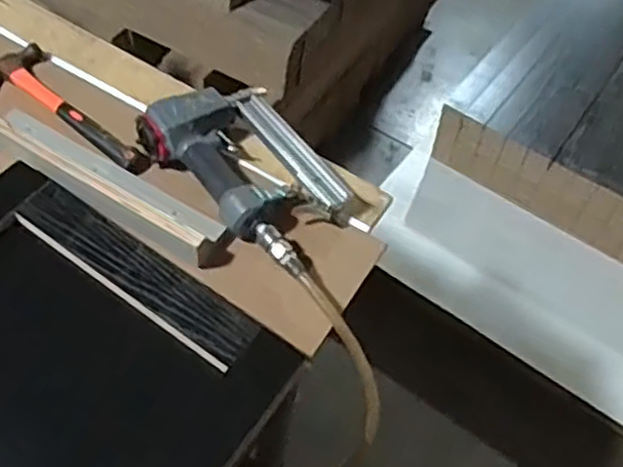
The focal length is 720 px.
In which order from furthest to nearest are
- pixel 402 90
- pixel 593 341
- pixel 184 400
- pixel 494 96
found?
pixel 402 90, pixel 494 96, pixel 593 341, pixel 184 400

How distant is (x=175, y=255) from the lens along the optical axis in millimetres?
760

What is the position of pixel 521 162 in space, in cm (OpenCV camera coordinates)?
(48.4, -16.7, 170.0)

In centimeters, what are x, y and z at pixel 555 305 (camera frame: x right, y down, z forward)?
(51.6, 15.1, 158.9)

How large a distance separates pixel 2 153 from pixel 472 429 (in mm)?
1072

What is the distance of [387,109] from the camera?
2101 mm

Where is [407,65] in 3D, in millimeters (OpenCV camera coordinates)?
(297, -524, 2235)

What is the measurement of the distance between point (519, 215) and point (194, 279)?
110.2 cm

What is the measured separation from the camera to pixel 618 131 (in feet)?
5.60

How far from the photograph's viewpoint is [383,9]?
6.018ft

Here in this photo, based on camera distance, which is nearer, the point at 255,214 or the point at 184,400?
the point at 184,400

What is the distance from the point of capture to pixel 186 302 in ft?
2.37

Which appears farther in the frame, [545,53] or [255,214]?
[545,53]

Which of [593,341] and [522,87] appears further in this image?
[522,87]

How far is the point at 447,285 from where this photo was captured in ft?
5.25

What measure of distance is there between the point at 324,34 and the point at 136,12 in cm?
42.5

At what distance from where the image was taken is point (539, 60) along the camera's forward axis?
1843mm

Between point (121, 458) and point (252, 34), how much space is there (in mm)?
1008

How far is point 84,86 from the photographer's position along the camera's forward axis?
3.033 feet

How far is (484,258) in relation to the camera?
1.66 meters

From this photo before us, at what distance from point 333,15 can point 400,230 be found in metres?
0.48

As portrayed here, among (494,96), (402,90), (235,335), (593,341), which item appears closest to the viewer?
(235,335)

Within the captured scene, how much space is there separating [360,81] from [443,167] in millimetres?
341
